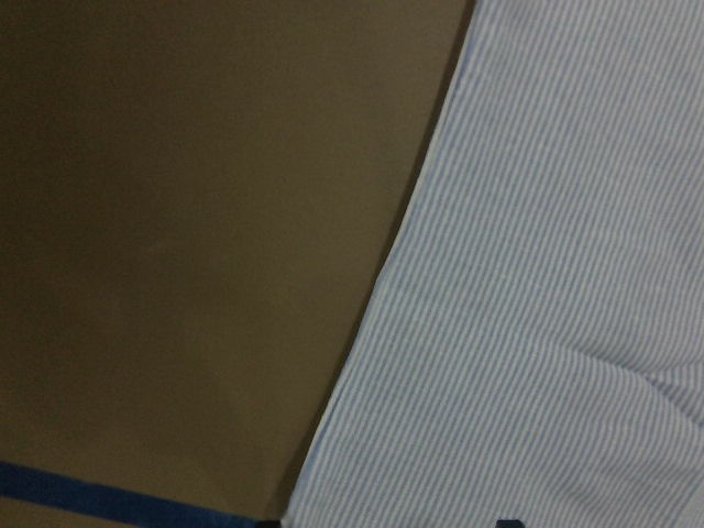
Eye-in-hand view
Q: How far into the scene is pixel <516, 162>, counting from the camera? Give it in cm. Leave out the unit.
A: 16.5
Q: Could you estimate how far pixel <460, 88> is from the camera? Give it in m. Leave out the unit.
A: 0.159
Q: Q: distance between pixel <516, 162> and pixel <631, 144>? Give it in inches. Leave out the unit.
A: 1.7
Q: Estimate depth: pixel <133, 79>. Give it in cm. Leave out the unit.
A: 14.2
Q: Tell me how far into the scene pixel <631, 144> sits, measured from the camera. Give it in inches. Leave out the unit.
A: 6.8
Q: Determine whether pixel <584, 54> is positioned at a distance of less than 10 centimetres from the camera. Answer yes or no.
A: No.
